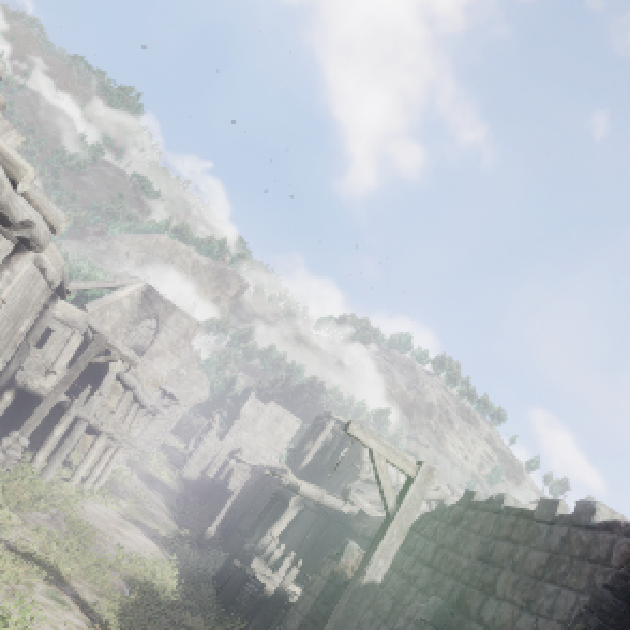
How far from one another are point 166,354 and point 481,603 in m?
41.0

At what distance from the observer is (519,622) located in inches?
380

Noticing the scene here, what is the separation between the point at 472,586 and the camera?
11144mm

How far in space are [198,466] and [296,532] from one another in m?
41.5

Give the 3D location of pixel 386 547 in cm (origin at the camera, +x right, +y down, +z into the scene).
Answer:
(107, 318, 989)

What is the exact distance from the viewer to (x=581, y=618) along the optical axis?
8569mm

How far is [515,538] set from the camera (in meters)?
10.8

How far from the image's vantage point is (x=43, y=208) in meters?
13.1

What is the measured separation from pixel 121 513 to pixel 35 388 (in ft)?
27.3

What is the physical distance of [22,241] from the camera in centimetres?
1225

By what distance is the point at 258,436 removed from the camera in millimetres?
74486

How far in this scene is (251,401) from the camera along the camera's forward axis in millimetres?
80560

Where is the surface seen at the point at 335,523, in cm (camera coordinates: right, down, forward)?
(98, 796, 2772)

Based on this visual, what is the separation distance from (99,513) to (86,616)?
47.9ft

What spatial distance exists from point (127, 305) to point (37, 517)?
1700cm

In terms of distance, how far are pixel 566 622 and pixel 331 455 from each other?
134 ft

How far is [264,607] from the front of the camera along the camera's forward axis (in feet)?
61.0

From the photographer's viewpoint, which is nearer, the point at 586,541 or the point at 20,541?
the point at 586,541

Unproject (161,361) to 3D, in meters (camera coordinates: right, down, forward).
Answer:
(-10.35, 2.88, 49.54)
